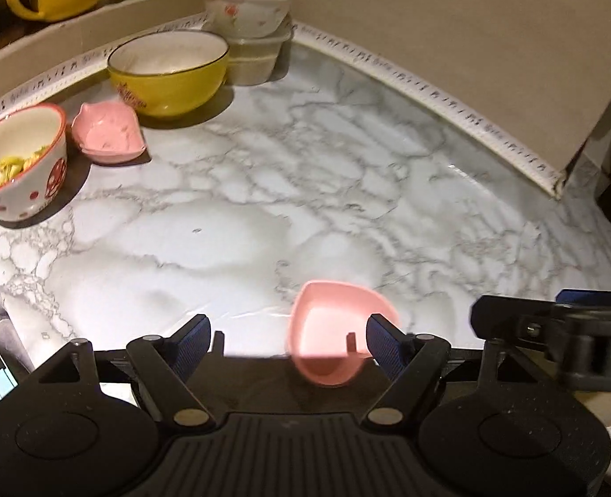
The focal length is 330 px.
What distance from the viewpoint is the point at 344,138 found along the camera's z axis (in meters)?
0.35

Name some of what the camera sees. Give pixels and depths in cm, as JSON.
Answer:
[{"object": "marble counter", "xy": [337, 158], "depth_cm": 32.8}, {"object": "pink heart dish", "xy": [332, 336], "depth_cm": 21.3}]

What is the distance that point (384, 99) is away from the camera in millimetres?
364

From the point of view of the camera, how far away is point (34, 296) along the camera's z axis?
0.617 feet

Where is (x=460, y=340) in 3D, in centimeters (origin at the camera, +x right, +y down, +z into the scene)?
(12.3, 7.3, 23.5)

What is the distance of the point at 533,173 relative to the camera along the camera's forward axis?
11.73 inches

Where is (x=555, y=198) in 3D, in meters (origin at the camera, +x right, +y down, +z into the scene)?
(0.282, -0.054, 0.290)

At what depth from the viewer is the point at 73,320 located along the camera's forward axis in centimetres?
18.7

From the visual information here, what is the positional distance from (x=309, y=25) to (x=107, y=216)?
1.134 ft

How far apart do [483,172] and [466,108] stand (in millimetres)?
76

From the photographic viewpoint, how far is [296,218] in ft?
0.90

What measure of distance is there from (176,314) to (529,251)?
0.35 metres

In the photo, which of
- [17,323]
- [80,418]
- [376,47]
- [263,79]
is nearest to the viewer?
[80,418]

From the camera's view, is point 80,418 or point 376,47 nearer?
point 80,418

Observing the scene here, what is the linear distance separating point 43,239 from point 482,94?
453mm

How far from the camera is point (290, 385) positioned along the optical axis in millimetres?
197

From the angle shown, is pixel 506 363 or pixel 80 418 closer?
pixel 80 418

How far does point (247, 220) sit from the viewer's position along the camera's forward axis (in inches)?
10.36
